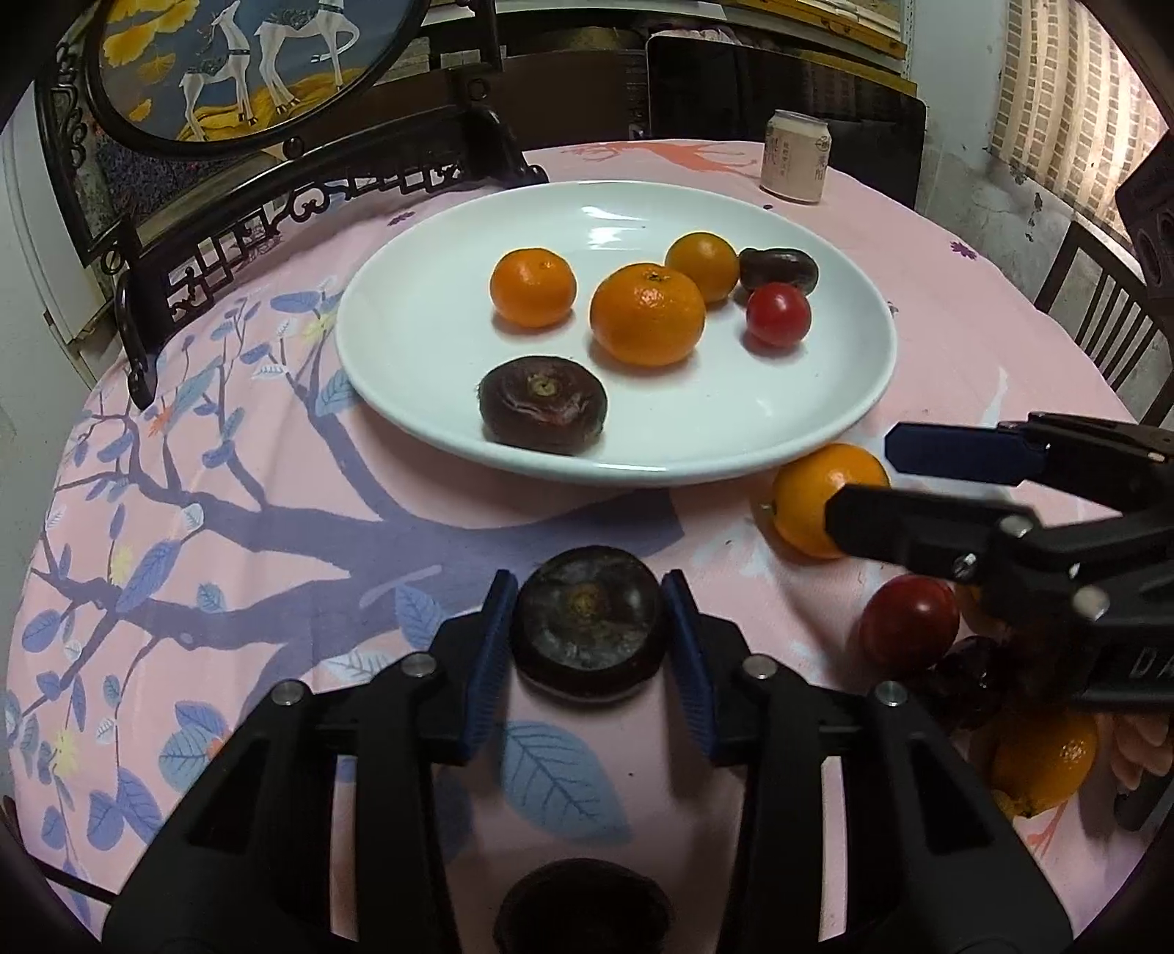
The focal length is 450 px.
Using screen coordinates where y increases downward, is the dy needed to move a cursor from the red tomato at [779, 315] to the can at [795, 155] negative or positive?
Negative
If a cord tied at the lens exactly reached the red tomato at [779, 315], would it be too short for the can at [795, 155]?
Yes
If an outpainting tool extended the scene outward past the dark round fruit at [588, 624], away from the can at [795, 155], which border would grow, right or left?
Left
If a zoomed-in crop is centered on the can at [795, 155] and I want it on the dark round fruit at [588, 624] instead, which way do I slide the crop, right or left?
Left
